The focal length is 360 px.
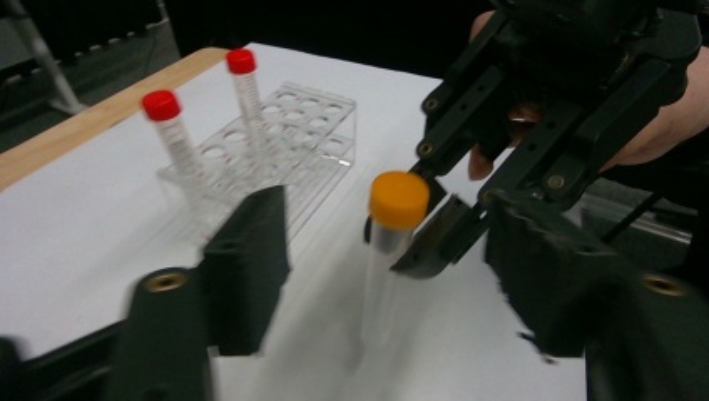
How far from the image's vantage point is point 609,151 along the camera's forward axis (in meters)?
0.127

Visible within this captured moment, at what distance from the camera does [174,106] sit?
0.712 feet

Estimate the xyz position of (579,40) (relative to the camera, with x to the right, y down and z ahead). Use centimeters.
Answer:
(8.1, -5.8, 13.0)

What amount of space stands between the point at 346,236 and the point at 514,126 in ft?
0.544

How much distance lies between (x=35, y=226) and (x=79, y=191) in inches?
1.81

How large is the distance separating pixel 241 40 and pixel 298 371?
145.8 centimetres

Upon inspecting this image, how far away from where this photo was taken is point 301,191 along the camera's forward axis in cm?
34.0

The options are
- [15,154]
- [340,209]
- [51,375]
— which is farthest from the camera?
[15,154]

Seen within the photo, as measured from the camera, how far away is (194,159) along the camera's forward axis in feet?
0.818

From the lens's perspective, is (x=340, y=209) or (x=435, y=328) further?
(x=340, y=209)

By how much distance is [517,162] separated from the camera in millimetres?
135

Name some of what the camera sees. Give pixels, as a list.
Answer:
- clear rack [276,139]

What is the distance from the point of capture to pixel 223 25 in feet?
4.529

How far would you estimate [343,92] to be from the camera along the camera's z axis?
1.580ft

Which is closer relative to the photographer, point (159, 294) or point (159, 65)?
point (159, 294)

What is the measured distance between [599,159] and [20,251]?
0.392 metres

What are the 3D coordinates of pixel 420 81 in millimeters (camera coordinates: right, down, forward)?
(92, -168, 507)

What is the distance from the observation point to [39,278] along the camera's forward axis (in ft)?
0.886
